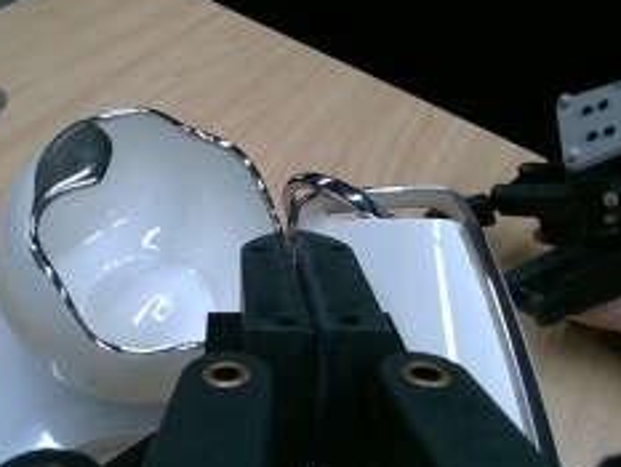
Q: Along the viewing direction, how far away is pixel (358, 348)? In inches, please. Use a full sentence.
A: Measured from the camera, pixel (358, 348) is 3.1 in away.
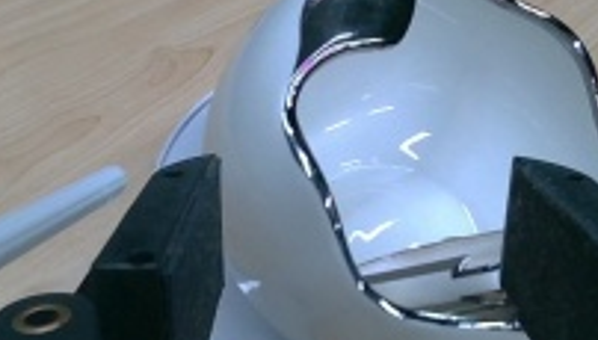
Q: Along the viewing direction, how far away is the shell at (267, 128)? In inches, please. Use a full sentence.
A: Measured from the camera, the shell at (267, 128) is 6.1 in away.
